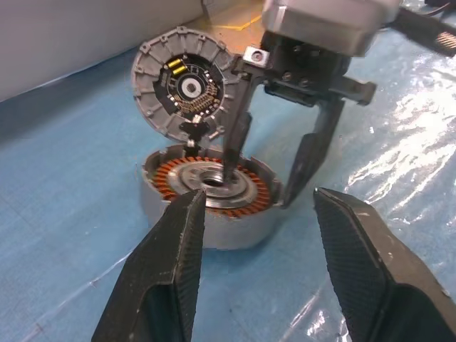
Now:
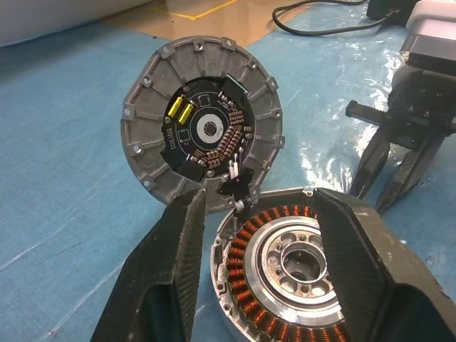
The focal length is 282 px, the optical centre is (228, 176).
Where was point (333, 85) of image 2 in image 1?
[399, 80]
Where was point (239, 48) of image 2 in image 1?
moved
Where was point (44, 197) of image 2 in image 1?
[128, 209]
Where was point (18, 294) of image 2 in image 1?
hidden
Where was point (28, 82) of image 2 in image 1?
[98, 104]
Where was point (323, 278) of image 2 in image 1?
hidden
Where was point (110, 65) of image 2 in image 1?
hidden
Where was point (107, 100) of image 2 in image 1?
hidden
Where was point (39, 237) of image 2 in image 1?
[129, 247]
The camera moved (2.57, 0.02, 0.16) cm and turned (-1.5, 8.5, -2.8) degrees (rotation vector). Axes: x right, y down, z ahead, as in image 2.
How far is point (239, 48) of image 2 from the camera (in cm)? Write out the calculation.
Match in image 1: it moved, so can't triangulate
Estimated depth: about 14.3 cm
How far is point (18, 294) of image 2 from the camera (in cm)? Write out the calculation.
Match in image 1: hidden, so can't triangulate
Estimated depth: about 16.2 cm
